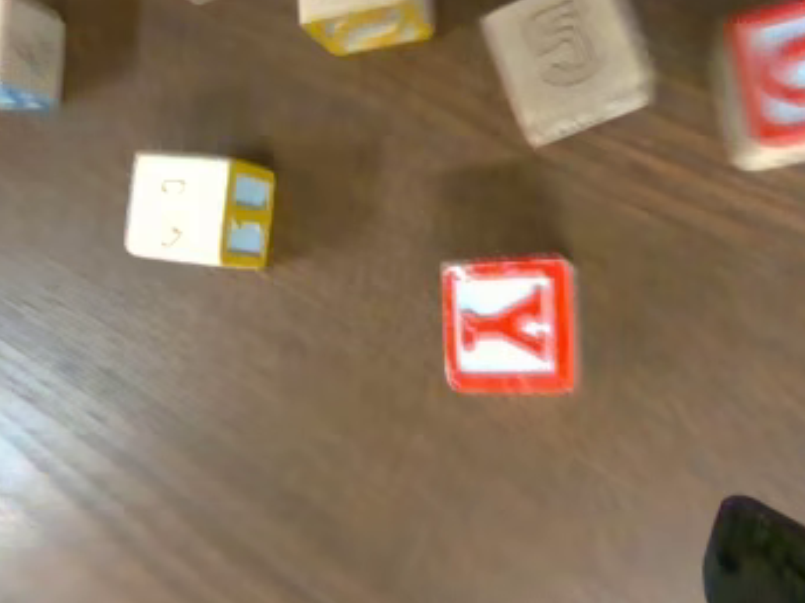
Q: From the gripper's perspective, how far above or below its aim is the pale-lettered block at column 565, row 38?
A: Up by 1.7 inches.
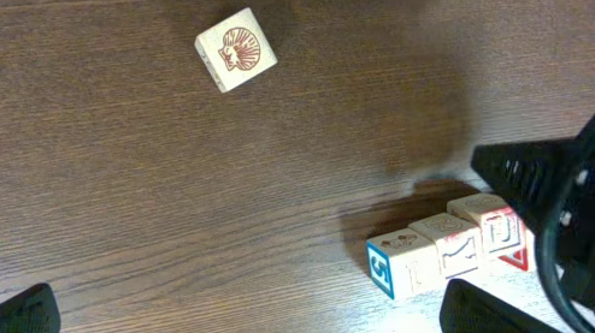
Q: From the gripper's perspective, how far above or below its aim is the pale-lettered block at column 234, row 49?
A: Up by 1.5 inches.
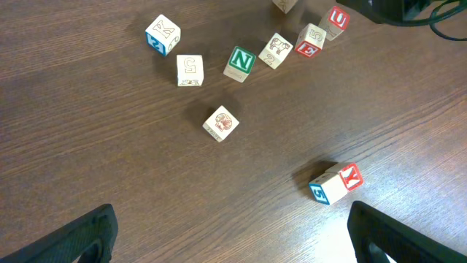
Q: From the gripper's perspective, how far above or below its aim is the pale-lettered block at column 163, row 30?
A: Up by 2.3 inches.
